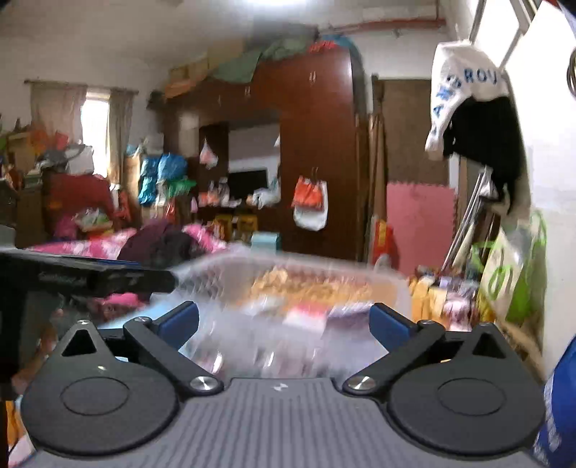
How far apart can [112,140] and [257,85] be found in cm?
218.3

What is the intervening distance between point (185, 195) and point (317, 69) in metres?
2.075

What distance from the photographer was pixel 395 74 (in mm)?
2328

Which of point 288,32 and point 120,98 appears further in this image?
point 120,98

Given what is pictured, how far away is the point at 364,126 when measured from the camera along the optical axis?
94.51 inches

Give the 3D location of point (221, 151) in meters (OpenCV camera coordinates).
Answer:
(-0.844, -1.192, 3.360)

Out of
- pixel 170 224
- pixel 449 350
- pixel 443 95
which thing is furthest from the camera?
pixel 170 224

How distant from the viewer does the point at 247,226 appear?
2921mm

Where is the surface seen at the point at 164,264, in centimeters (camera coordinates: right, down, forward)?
(-52.6, 10.2, 108.5)

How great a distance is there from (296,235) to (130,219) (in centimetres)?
232.7

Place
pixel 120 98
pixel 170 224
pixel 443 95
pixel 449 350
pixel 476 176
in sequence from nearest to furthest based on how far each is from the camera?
pixel 449 350
pixel 443 95
pixel 170 224
pixel 476 176
pixel 120 98

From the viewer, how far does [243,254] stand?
43.8cm

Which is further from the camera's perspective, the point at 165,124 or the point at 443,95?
the point at 165,124

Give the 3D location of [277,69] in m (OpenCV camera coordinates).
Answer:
(-0.086, -1.794, 2.398)

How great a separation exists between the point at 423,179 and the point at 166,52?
385.2cm

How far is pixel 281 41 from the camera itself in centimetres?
229.3

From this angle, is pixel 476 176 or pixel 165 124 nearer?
pixel 476 176

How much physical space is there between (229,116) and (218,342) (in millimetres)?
3005

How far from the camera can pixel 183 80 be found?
9.927ft

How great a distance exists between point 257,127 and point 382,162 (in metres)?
1.629

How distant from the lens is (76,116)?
7.965ft

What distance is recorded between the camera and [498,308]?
66.9 centimetres

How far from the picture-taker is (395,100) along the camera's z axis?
2397mm
